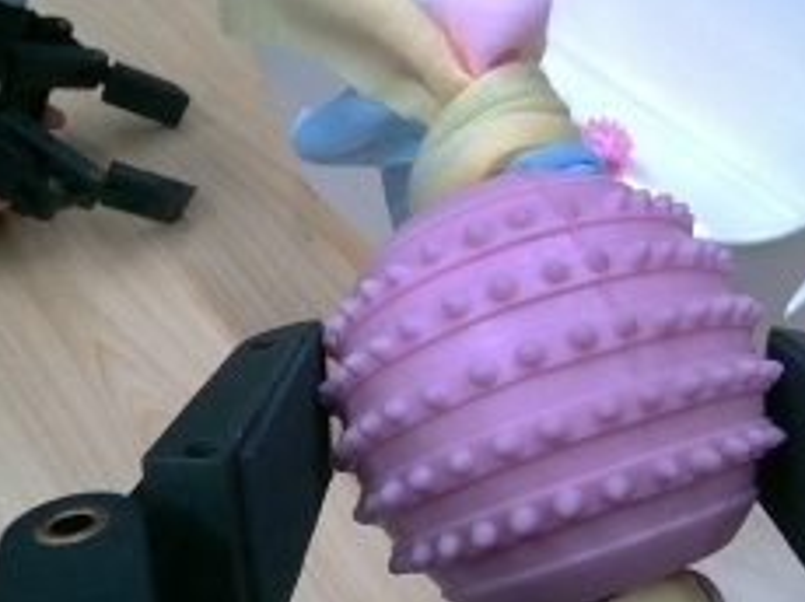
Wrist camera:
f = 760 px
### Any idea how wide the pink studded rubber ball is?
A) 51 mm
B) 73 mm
A

